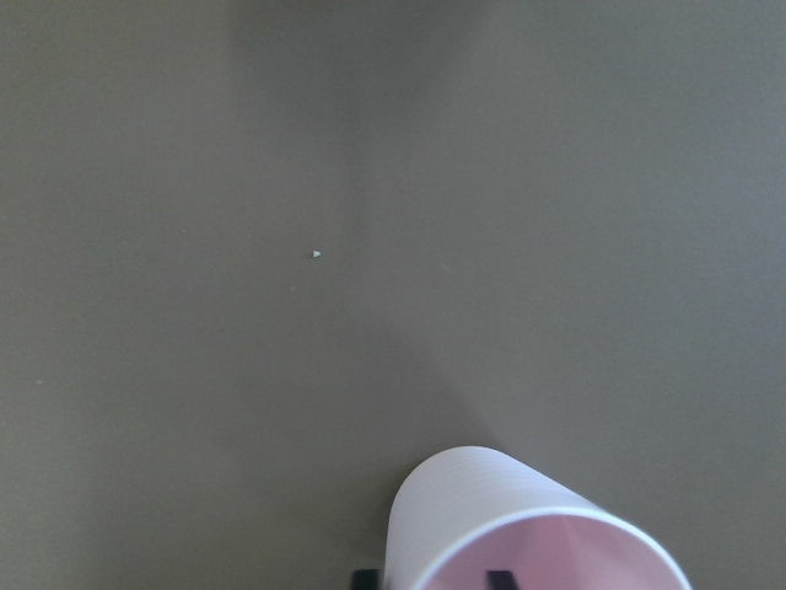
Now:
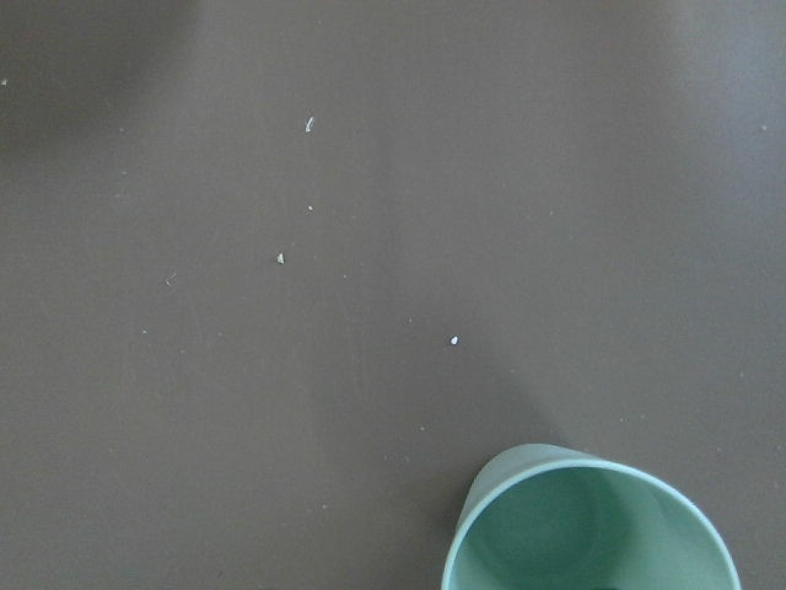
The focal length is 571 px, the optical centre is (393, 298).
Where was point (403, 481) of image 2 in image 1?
out of view
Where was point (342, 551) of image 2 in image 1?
out of view
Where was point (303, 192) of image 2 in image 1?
out of view
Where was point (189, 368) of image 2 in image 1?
out of view
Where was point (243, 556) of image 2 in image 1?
out of view
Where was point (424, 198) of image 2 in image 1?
out of view
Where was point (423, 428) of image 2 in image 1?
out of view
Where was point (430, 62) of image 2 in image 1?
out of view
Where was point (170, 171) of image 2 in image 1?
out of view
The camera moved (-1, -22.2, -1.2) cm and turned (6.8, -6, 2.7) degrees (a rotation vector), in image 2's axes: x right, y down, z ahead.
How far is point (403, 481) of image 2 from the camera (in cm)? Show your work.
Match in image 1: out of view, so can't triangulate
Depth ≈ 23.6 cm
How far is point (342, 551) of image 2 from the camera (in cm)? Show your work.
Match in image 1: out of view, so can't triangulate
Depth ≈ 23.5 cm
